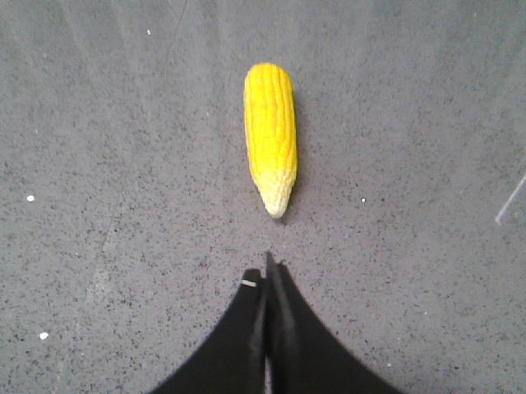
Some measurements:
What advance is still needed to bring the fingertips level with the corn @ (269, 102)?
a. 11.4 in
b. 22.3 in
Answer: a. 11.4 in
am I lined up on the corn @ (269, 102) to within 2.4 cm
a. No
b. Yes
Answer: b. Yes
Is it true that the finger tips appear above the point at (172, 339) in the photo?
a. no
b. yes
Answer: b. yes
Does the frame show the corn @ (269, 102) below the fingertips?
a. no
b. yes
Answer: a. no
